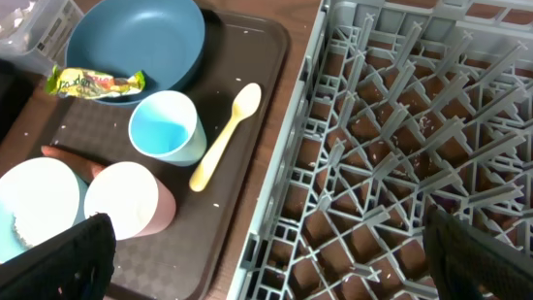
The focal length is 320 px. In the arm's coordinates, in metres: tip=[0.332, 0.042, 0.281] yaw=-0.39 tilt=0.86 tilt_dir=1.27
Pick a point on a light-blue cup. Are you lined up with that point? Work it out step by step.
Light-blue cup: pixel (40, 189)
Spot straight below the gripper: (289, 260)
Error right in the image ~ -0.312 m
Error up in the image ~ 0.077 m
Image right, in the arm's axes = (cos(yaw), sin(yaw)) = (cos(-0.39), sin(-0.39)) = (0.925, -0.380)
Image up, in the arm's axes = (-sin(yaw), cos(yaw)) = (0.380, 0.925)
Move = error right * image right + error up * image up = -0.312 * (0.925, -0.380) + 0.077 * (0.380, 0.925) = (-0.259, 0.190) m
Goal = tip + move = (0.332, 0.042) + (-0.259, 0.190) = (0.073, 0.232) m
Length of the move = sqrt((-0.259)**2 + 0.190**2) = 0.321 m
Lined up (within 0.02 m)? 0.321 >= 0.02, so no
